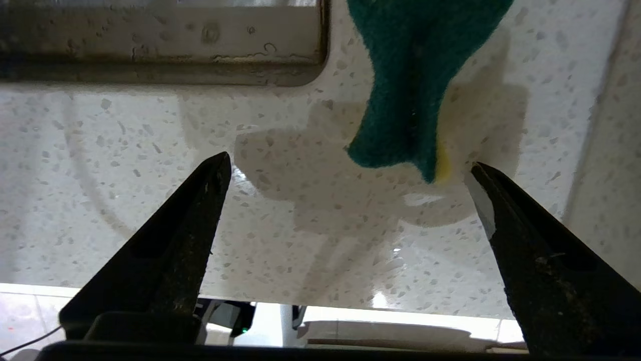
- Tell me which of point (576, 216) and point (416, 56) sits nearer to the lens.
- point (416, 56)
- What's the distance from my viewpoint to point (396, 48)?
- approximately 10.4 centimetres
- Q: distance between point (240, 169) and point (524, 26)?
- approximately 12.4 centimetres
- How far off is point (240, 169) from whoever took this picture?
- approximately 14.0 centimetres
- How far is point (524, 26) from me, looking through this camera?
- approximately 11.8 centimetres
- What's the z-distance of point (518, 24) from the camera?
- approximately 11.8 centimetres
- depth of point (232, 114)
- approximately 13.3 centimetres
